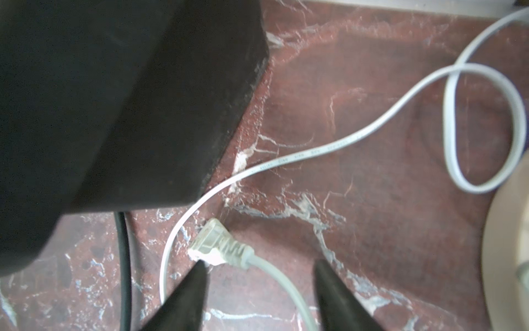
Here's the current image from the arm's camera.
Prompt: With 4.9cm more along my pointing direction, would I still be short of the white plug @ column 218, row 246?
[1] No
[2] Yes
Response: 1

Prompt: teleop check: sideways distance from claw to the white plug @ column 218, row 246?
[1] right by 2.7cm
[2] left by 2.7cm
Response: 2

